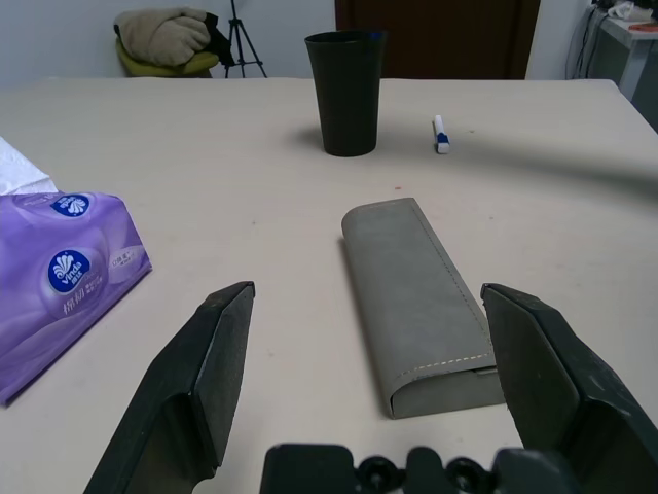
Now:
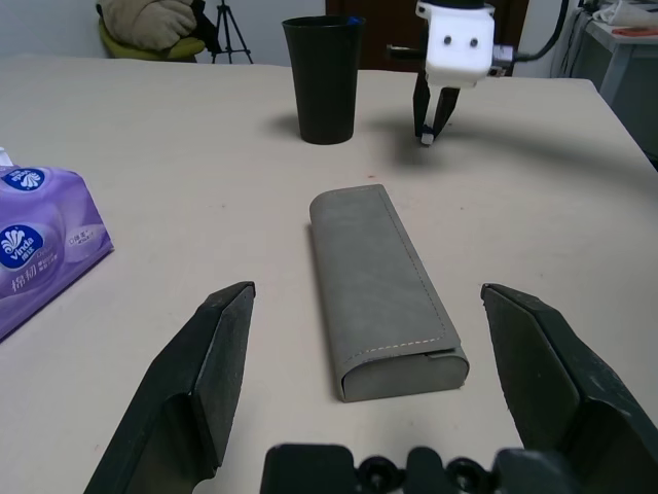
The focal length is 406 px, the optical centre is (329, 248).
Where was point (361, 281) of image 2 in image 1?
[402, 297]
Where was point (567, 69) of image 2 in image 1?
[582, 68]
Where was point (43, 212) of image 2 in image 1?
[89, 236]
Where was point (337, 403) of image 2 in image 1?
[386, 420]
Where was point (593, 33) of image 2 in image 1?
[609, 30]
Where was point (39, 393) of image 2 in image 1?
[94, 414]
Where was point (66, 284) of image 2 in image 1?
[110, 305]
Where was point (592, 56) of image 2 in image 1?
[609, 53]
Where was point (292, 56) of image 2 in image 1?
[315, 71]
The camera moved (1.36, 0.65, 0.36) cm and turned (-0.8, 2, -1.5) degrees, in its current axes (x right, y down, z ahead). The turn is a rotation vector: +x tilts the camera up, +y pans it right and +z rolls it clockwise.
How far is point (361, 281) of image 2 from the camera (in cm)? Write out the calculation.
Same point in image 1: (402, 297)
Lens distortion: small
With the camera's turn undone = (402, 297) rotated by (0.8, -2, 1.5) degrees = (386, 293)
Parallax in x = 386 - 361 = 25 px
Pixels from centre = 386 - 329 = 57 px
Depth = (focal length · move right - pixels from centre · move ahead) / parallax = (406 · 1.36 - 57 · 0.36) / 25 = (552.16 - 20.52) / 25 = 531.64 / 25 = 21.3 cm
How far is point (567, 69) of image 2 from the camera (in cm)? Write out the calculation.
Same point in image 1: (582, 68)
Lens distortion: small
With the camera's turn undone = (582, 68) rotated by (0.8, -2, 1.5) degrees = (569, 71)
Parallax in x = 569 - 567 = 2 px, too small to triangulate
Depth ≈ 179.8 cm
